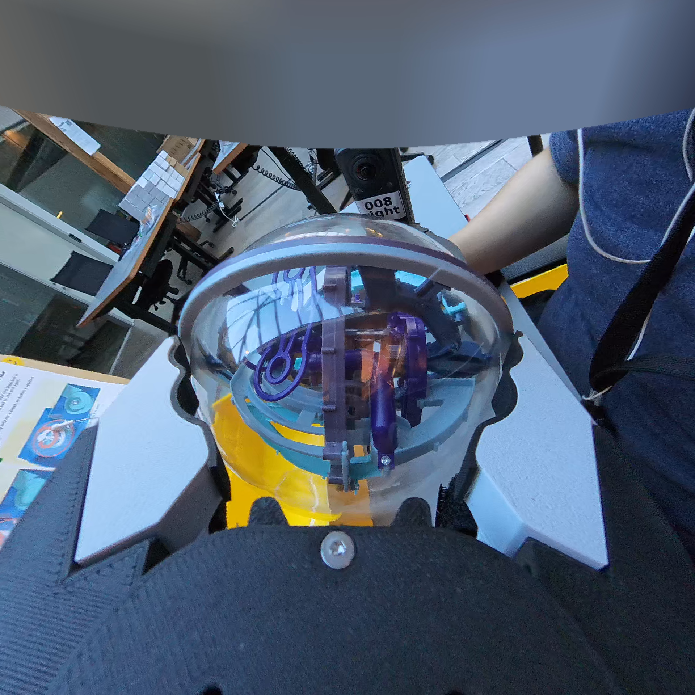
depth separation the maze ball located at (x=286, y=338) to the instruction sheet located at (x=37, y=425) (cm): 30.4
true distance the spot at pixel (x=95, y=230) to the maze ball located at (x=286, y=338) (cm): 428.0
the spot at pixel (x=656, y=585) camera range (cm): 4.9
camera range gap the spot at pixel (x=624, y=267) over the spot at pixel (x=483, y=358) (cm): 8.8
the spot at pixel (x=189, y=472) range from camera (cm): 6.7
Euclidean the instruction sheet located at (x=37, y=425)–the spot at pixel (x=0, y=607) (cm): 53.7
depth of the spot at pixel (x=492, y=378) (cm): 12.5
